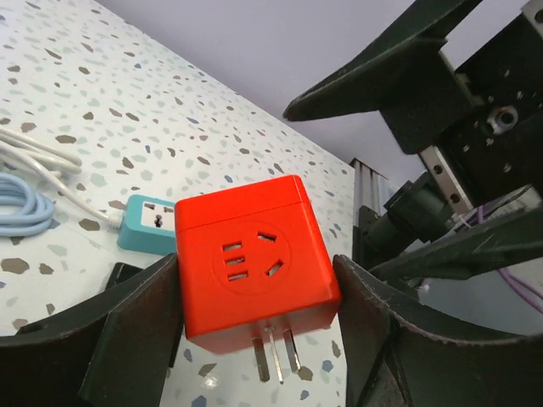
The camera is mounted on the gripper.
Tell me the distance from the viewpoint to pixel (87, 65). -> Pixel (87, 65) appears at a camera distance of 50.7 centimeters.
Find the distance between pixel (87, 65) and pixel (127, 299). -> The straight-line distance between pixel (87, 65) and pixel (127, 299) is 54.5 centimeters.
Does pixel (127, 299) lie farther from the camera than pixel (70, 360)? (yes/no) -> yes
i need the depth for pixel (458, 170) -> In camera coordinates, pixel (458, 170) has a depth of 19.7 centimeters.
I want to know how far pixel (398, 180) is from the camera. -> From the lens, pixel (398, 180) is about 80.0 centimeters away.
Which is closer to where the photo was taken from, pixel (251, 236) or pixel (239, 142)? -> From the camera's viewpoint, the closer of pixel (251, 236) and pixel (239, 142) is pixel (251, 236).
